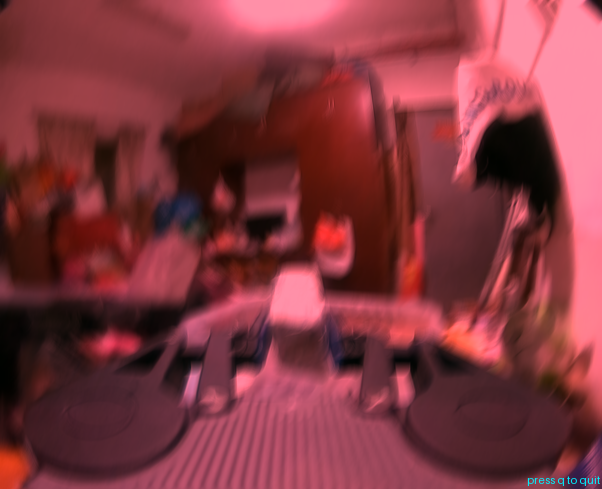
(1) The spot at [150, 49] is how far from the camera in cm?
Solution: About 236 centimetres.
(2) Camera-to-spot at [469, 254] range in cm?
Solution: Depth: 215 centimetres.
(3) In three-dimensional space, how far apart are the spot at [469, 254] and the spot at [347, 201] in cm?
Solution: Looks like 120 centimetres.
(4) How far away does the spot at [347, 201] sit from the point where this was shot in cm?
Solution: It's roughly 236 centimetres from the lens.
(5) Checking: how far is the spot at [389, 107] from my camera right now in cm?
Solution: 255 centimetres or so.
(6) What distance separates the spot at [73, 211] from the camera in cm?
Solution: Around 227 centimetres.
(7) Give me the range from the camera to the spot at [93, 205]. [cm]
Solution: Close to 252 centimetres.
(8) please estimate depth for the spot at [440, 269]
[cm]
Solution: I'd estimate 229 centimetres.
